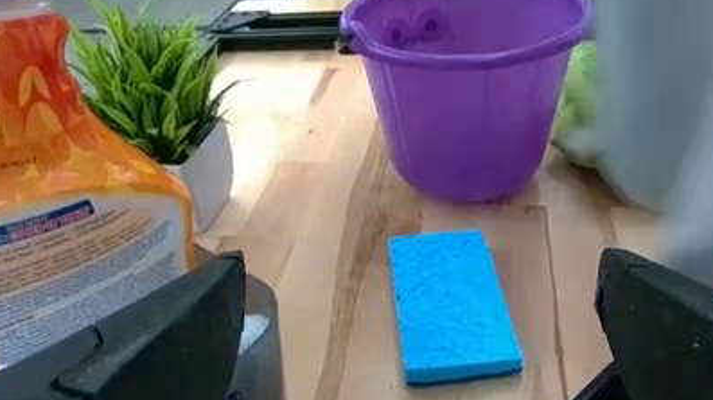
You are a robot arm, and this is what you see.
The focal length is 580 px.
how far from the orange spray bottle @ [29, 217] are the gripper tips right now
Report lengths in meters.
0.167 m
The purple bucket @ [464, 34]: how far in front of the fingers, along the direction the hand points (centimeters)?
38.3 cm
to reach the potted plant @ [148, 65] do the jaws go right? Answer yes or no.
No
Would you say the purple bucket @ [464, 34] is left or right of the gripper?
Right
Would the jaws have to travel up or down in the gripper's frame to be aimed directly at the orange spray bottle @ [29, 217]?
Down
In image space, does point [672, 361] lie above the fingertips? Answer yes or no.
No
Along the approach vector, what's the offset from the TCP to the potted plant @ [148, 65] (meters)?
0.272 m
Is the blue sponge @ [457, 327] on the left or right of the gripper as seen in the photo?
Right
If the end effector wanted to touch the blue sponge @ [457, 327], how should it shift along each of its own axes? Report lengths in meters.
0.036 m to the right, 0.133 m down and 0.174 m forward
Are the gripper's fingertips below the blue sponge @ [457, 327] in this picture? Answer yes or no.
No
